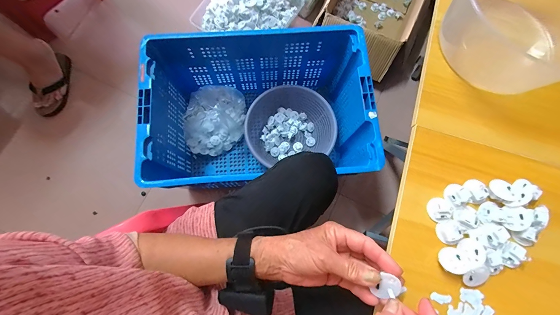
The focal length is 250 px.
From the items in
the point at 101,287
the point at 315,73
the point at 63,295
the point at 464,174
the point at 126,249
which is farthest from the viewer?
the point at 315,73

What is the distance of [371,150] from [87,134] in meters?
1.14

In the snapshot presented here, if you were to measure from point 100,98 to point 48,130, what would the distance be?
0.24 metres

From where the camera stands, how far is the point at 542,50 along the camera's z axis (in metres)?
0.40

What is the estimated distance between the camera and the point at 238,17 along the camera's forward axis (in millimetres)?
871

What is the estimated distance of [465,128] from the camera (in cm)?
38.2

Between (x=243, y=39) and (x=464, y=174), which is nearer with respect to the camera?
(x=464, y=174)

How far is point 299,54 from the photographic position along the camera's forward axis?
766 millimetres

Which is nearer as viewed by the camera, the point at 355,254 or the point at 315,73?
the point at 355,254

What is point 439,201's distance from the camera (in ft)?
1.13

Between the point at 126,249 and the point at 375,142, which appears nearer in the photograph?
the point at 126,249

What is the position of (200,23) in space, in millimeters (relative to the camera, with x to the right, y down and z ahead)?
(-278, -469, 885)

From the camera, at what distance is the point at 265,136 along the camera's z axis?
911mm

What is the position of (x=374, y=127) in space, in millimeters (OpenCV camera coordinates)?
(231, -74, 621)

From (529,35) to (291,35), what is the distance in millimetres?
480

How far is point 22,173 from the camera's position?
1074mm

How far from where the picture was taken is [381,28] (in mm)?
1033

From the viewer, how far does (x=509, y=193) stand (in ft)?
1.11

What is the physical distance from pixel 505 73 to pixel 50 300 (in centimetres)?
64.1

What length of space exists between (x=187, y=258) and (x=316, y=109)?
0.70 metres

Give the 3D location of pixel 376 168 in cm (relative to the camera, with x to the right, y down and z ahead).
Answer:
(22.9, 2.6, 60.3)

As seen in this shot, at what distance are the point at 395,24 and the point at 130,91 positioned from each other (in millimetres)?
1137

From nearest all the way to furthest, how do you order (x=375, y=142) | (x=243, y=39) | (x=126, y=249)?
(x=126, y=249) → (x=375, y=142) → (x=243, y=39)
